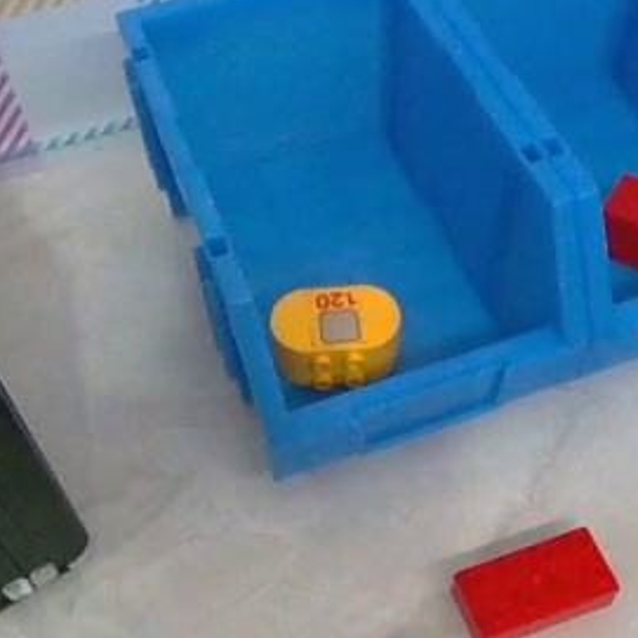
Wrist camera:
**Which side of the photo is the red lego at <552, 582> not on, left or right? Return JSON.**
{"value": "left"}

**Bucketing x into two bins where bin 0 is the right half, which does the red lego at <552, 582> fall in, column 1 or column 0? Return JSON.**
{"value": "column 0"}

